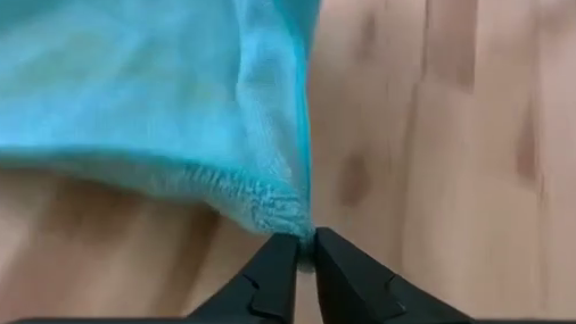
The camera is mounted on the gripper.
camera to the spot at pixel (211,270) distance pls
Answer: Approximately 18.6 centimetres.
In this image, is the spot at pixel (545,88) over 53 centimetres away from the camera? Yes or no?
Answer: No.
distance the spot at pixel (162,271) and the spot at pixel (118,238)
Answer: Approximately 2.9 centimetres.
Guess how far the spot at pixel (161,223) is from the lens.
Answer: Approximately 19.3 centimetres.
